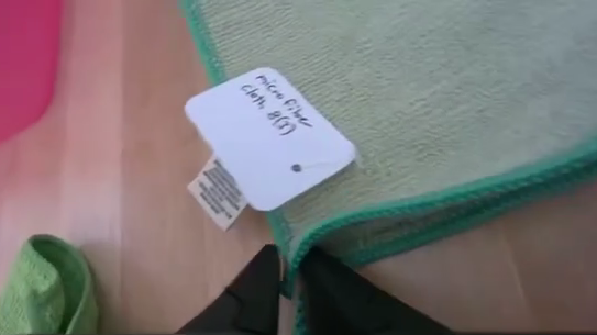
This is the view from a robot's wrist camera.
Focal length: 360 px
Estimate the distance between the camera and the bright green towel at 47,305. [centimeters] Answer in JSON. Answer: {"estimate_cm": 13.5}
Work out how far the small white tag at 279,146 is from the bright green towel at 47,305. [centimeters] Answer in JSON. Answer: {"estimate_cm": 10.7}
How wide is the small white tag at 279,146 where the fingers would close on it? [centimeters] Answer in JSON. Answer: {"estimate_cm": 3.3}
